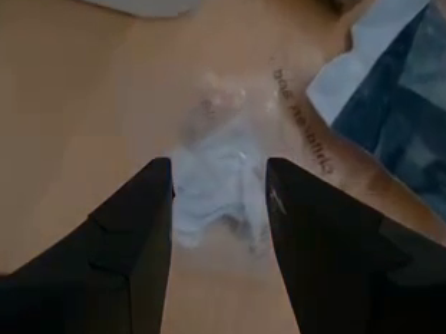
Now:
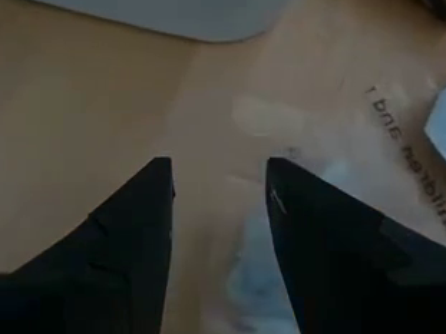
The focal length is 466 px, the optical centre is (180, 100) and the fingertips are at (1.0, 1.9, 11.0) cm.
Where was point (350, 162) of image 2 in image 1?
[253, 116]
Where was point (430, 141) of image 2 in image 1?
[311, 102]
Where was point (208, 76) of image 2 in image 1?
[142, 46]
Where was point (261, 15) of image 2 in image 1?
out of view
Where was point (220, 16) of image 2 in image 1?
out of view
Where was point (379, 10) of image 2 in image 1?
[284, 0]
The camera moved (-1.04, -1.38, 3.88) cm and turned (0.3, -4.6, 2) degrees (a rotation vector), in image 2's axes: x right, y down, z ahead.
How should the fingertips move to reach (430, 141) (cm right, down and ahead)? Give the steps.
Same point in image 1: (311, 102)
Lens distortion: small
Corrected for the turn = (311, 102) rotated by (-0.3, 4.6, -2) degrees = (352, 99)
Shift in x = 352 - 430 = -78 px
Pixels from centre = 352 - 180 = 172 px
Depth = (focal length * move right - pixels from centre * move ahead) / shift = (466 * (-1.04) - 172 * 3.88) / (-78) = (-484.64 - 667.36) / (-78) = -1152 / (-78) = 14.8 cm
Right of the camera = (x - centre x) * depth / focal length = (430 - 180) * 14.8 / 466 = 7.9 cm
Down from the camera = (y - centre y) * depth / focal length = (141 - 100) * 14.8 / 466 = 1.3 cm
Offset = (right, down, depth) - fingertips = (7.9, 1.3, 14.8) - (1.0, 1.9, 11.0) = (6.9, -0.6, 3.8) cm
Between the fingers? no
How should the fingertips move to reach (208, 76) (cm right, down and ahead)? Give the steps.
Same point in image 1: (142, 46)
Lens distortion: small
Corrected for the turn = (142, 46) rotated by (-0.3, 4.6, -2) degrees = (178, 49)
Shift in x = 178 - 208 = -30 px
Pixels from centre = 178 - 180 = -2 px
Depth = (focal length * move right - pixels from centre * move ahead) / shift = (466 * (-1.04) - (-2) * 3.88) / (-30) = (-484.64 - (-7.76)) / (-30) = -476.88 / (-30) = 15.9 cm
Right of the camera = (x - centre x) * depth / focal length = (208 - 180) * 15.9 / 466 = 1.0 cm
Down from the camera = (y - centre y) * depth / focal length = (76 - 100) * 15.9 / 466 = -0.8 cm
Offset = (right, down, depth) - fingertips = (1.0, -0.8, 15.9) - (1.0, 1.9, 11.0) = (0.0, -2.7, 4.9) cm
Between the fingers? no
